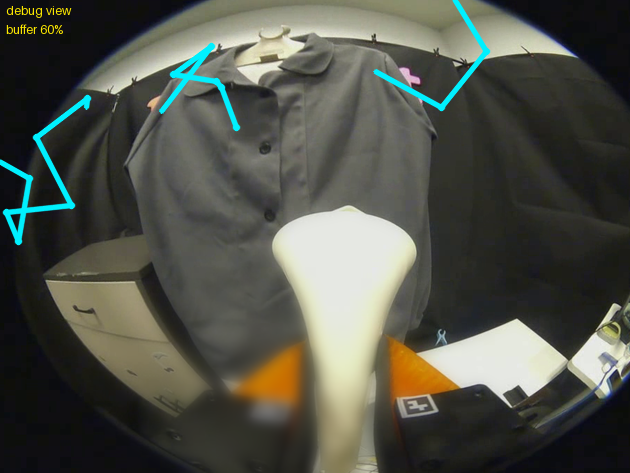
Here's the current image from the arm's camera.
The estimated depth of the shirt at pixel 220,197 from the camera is 11.3 inches.
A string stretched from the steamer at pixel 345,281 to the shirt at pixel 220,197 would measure 9.0 inches.
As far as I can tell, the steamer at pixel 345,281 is 5.4 inches from the camera.
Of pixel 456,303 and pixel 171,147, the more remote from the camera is pixel 456,303.
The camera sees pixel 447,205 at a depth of 37.4 inches.
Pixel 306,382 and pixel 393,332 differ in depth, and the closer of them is pixel 306,382.
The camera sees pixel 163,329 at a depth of 12.5 inches.
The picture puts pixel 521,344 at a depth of 18.7 inches.
